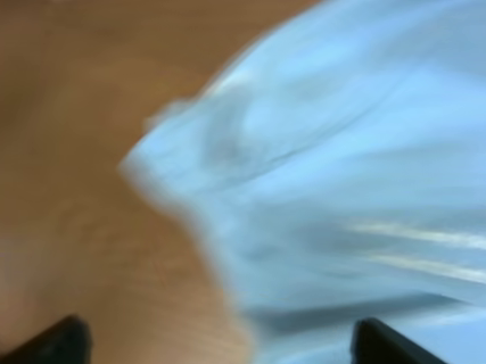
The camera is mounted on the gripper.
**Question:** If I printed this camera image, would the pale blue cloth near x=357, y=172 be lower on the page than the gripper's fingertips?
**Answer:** no

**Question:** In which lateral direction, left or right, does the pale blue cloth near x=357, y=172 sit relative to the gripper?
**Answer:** right

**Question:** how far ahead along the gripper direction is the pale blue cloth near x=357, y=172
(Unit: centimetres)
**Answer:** about 18cm

